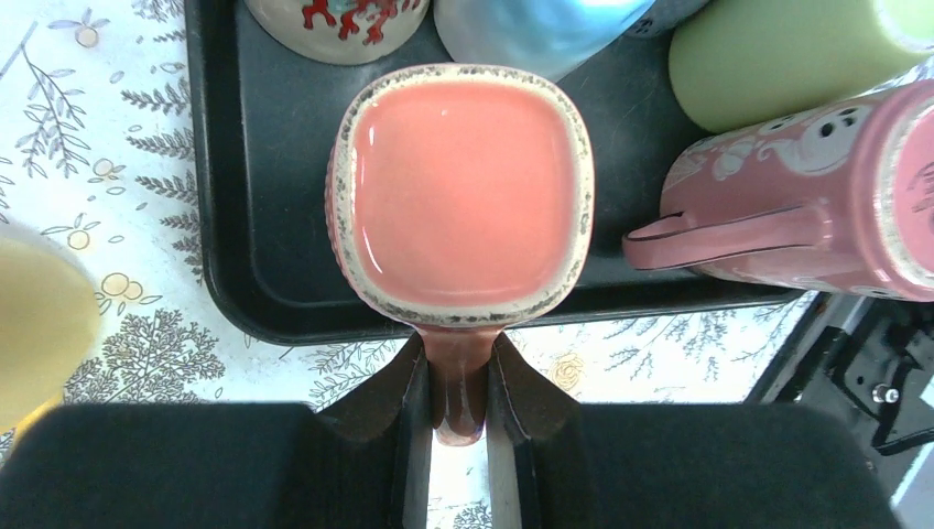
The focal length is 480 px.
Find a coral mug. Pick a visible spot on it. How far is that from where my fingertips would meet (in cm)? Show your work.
Where the fingertips would meet: pixel (462, 329), depth ~ 14.9 cm
Coral mug: pixel (467, 200), depth ~ 8.8 cm
Forward = object depth - fingertip depth = 8.8 - 14.9 = -6.1 cm
Right of the fingertips ~ 0.2 cm
Down from the fingertips ~ -3.2 cm
Distance = sqrt(forward**2 + right**2 + down**2) = sqrt((-6.1)**2 + 0.2**2 + (-3.2)**2) = 6.9 cm
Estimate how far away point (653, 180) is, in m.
0.277
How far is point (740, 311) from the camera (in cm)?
30.1
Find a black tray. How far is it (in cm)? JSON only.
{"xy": [264, 244], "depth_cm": 22.6}
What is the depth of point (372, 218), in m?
0.087
